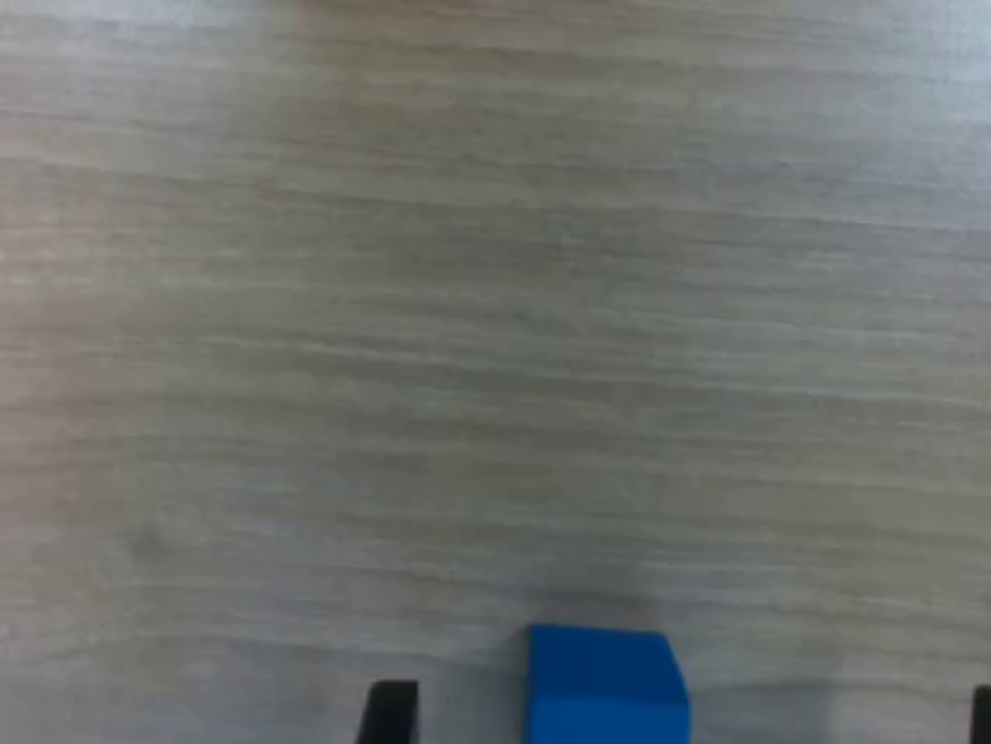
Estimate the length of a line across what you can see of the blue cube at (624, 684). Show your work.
Real span ≈ 2.5 cm
Edge pixels: (530, 684), (683, 684)
Span in the image = 683 − 530 = 153 px
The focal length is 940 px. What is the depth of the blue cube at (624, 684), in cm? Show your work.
Distance = focal length × real span / span in the image = 940 × 2.5 / 153 = 15.4 cm
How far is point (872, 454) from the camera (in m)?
0.167
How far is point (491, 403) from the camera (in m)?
0.166
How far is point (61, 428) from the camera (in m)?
0.167
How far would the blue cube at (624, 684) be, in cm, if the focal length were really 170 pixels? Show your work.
Distance = focal length × real span / span in the image = 170 × 2.5 / 153 = 2.8 cm
